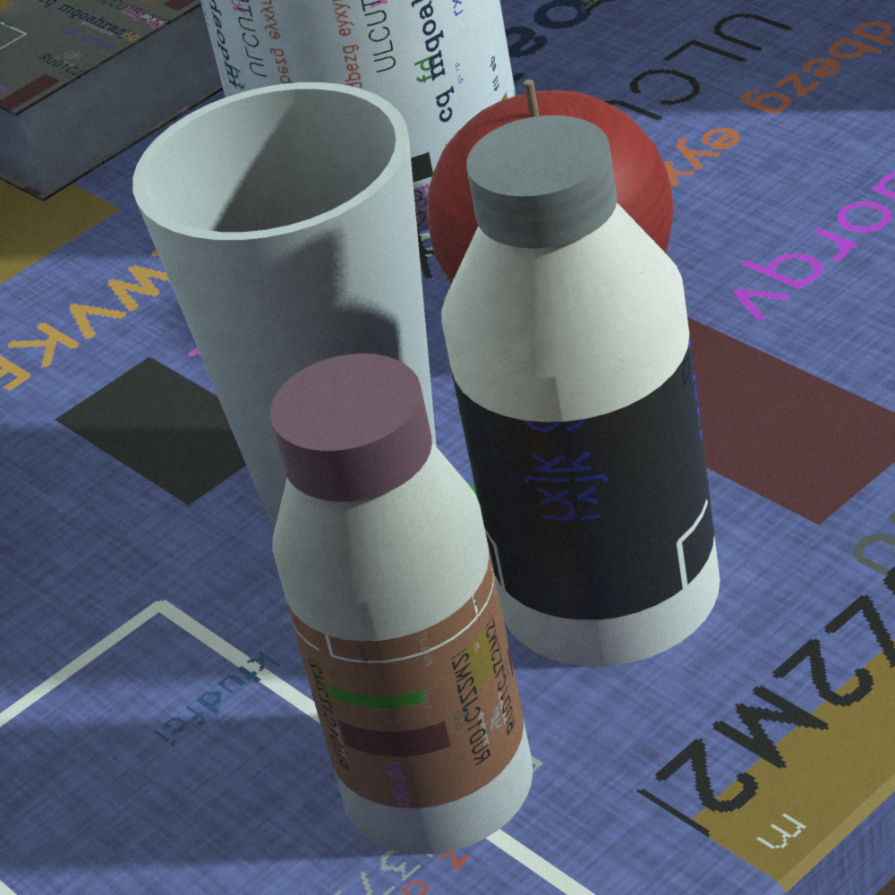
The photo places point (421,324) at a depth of 588 mm.
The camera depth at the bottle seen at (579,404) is 514 mm.
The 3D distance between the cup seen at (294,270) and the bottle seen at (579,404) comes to 76 mm.
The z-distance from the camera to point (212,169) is 591 mm.
